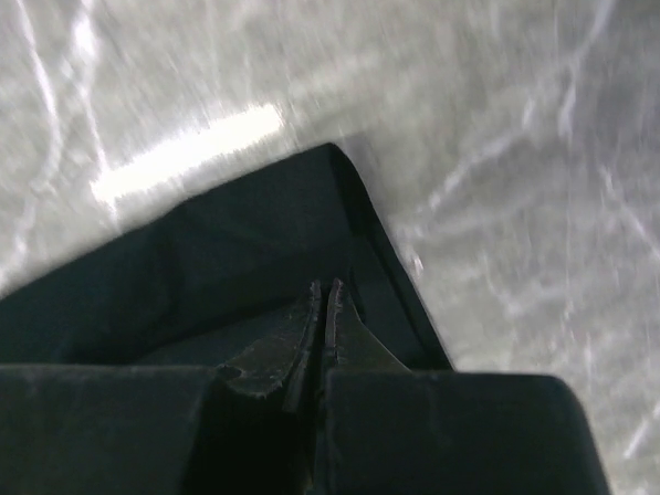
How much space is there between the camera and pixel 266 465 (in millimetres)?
57

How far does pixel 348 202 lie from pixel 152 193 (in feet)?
0.323

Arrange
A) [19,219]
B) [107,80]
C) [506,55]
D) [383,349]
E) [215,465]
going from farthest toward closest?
1. [19,219]
2. [107,80]
3. [506,55]
4. [383,349]
5. [215,465]

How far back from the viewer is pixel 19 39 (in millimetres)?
203

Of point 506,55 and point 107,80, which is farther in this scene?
point 107,80

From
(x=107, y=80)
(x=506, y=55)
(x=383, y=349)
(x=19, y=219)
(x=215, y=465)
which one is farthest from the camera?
(x=19, y=219)

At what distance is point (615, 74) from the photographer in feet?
0.565

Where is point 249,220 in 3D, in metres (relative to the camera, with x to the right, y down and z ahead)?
(-0.040, -0.013, 0.215)

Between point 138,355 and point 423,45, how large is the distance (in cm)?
21.9

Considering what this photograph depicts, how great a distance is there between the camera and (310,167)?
20.2 cm

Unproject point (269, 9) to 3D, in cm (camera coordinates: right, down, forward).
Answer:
(-2.6, -10.2, 18.3)

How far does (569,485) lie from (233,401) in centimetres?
2.8

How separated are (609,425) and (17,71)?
1.135 ft

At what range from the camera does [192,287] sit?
231mm

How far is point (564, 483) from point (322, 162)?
182 mm

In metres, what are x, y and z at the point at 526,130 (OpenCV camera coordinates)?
(0.085, -0.051, 0.184)

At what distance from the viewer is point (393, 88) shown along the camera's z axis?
0.186 metres

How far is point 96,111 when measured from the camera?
208mm

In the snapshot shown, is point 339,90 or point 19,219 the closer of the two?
point 339,90

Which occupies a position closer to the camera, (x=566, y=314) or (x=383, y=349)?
(x=383, y=349)

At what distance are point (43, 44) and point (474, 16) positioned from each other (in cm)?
19.4

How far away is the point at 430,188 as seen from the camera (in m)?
0.198

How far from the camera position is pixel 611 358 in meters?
0.211
